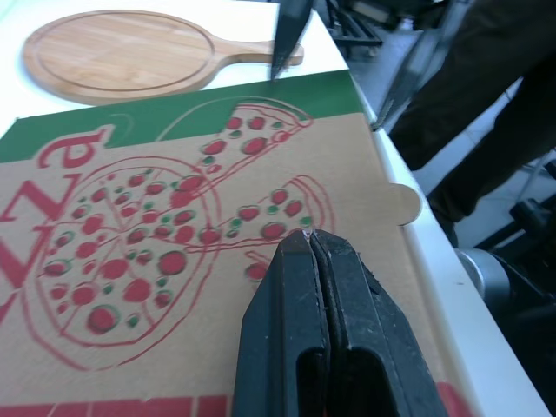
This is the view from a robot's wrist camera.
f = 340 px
(1) From this vantage point, how far off is the spot at [415, 51] (inches)? A rough figure will do. Leave out the unit.
Solution: 6
(2) Tell me the distance between the camera and the spot at [213, 126]. (Unit: inches) A rough figure will do. Leave out the unit.
Solution: 7
(3) Which object has the greater depth, the spot at [185, 190] or the spot at [298, 287]?
Solution: spot at [185, 190]
(4) How much distance separates the camera from the spot at [372, 198] (inches)? A rough figure will do. Leave out the unit.
Solution: 5
(5) How far away does the spot at [186, 268] sit from the point where this was shot (inches)? A rough figure will do. Leave out the unit.
Solution: 5
(6) Along the viewing direction, how far away is the spot at [126, 326] (inches)? A rough figure will do. Leave out the unit.
Solution: 4
(7) How far apart are the spot at [415, 51] and the spot at [213, 126] in real space, point to point (inches)? A rough figure will do. Leave out the unit.
Solution: 4
